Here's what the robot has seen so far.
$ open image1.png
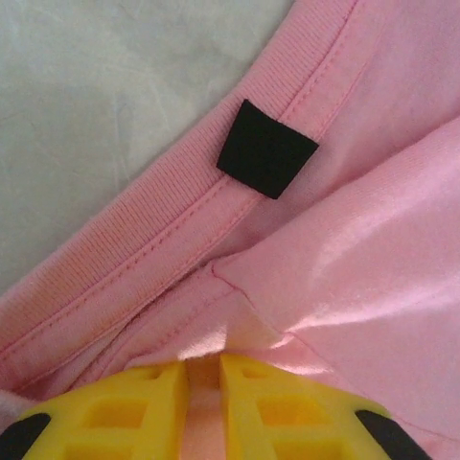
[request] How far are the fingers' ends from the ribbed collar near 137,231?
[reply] 4.0 cm
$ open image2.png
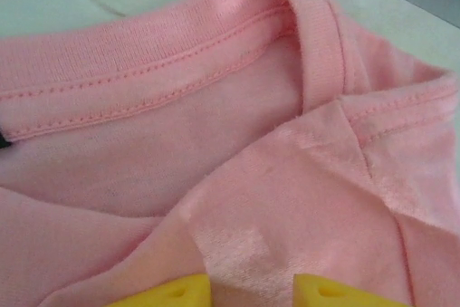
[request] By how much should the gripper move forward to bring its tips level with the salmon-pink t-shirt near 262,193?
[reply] 1.6 cm
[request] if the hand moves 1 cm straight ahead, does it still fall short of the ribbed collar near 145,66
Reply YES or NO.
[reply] YES
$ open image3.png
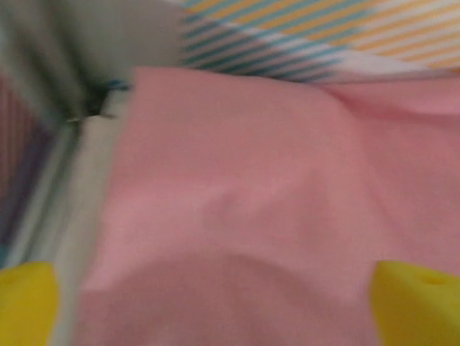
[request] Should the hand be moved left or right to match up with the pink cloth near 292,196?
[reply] right
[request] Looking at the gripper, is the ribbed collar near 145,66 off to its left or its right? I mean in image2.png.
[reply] left
